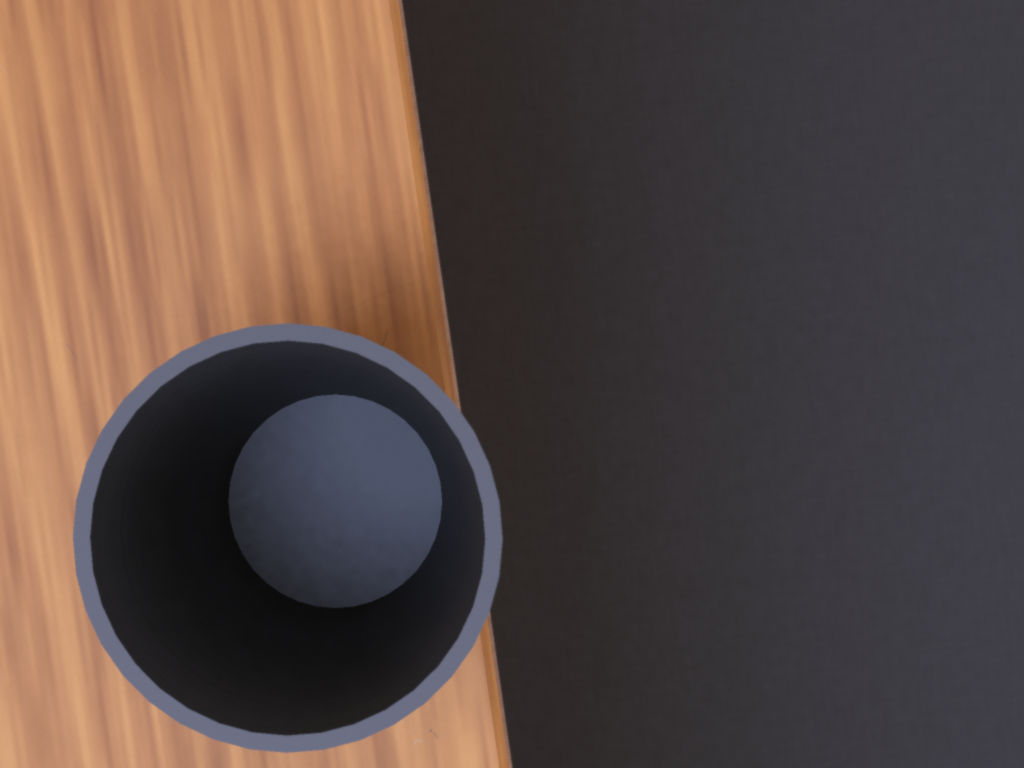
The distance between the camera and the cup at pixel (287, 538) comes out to 0.530 m.
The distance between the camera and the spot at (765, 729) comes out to 1.242 m.
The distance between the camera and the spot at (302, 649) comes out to 0.489 m.
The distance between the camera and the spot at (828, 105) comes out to 1.238 m.
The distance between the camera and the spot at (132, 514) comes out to 0.452 m.
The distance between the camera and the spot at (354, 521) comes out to 0.530 m.
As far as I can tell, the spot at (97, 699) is 0.535 m from the camera.
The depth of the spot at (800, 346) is 1.239 m.
